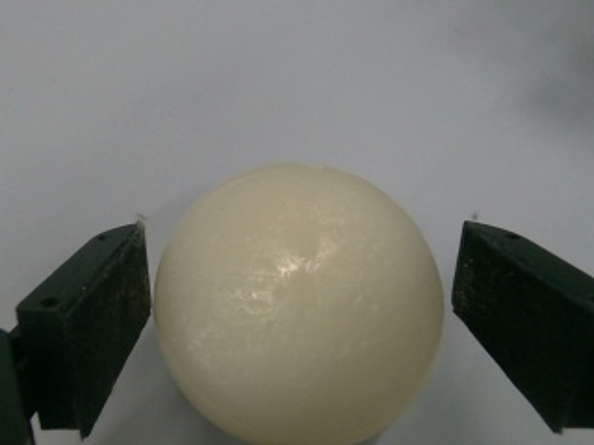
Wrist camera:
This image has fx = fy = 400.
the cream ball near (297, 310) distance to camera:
8.2 centimeters
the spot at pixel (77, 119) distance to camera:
13.9 centimeters
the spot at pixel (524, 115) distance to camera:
16.4 centimeters
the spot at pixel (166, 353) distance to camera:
8.3 centimeters
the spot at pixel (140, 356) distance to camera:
10.8 centimeters
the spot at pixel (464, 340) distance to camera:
12.2 centimeters
